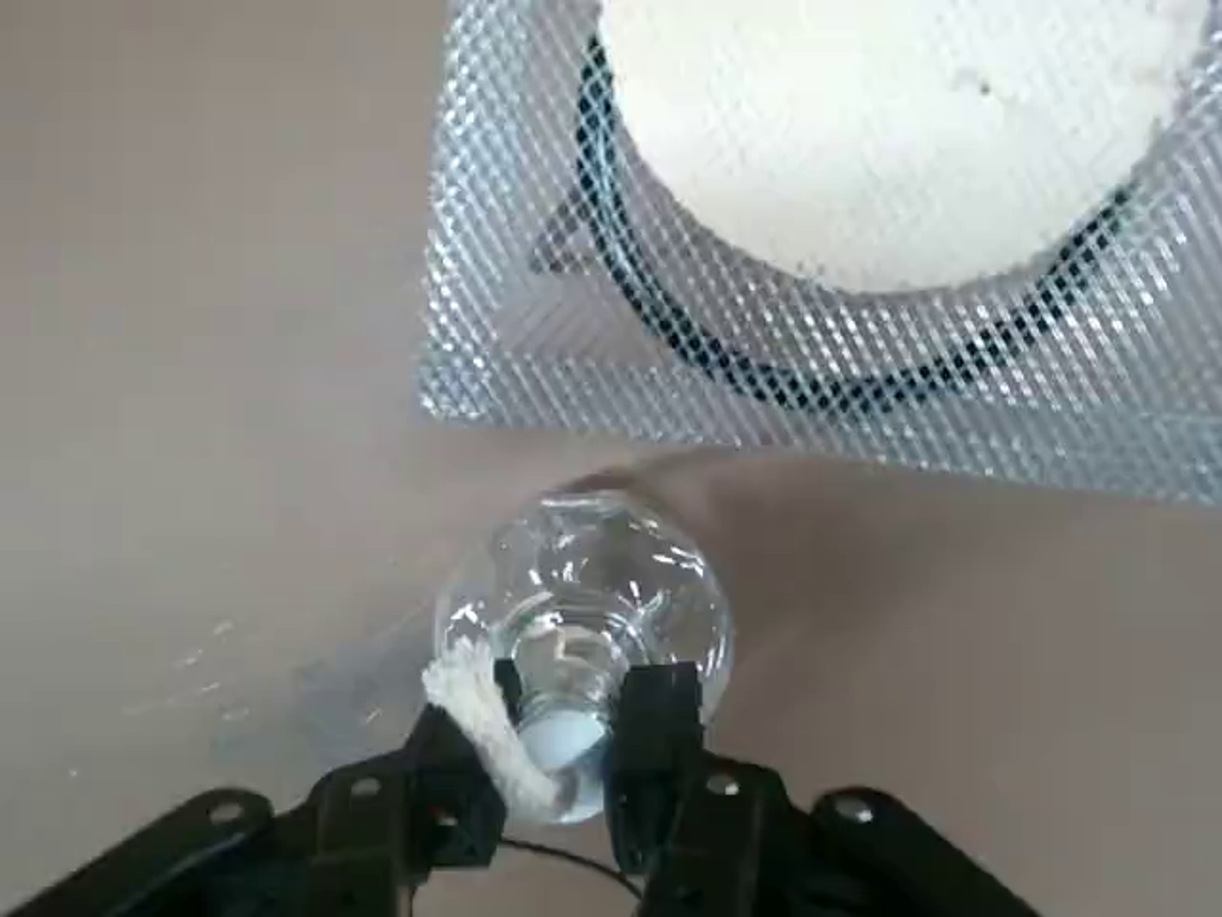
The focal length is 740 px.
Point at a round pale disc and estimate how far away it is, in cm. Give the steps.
Position in the image: (881, 113)
Endpoints: (636, 147), (1148, 147)
Apparent span = 1148 - 636 = 512 px
Physical span: about 7.3 cm
Distance = focal length * physical span / apparent span = 740 * 7.3 / 512 = 10.6 cm
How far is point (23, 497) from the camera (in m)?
0.25
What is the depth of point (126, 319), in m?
0.24
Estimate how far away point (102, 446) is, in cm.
24.9
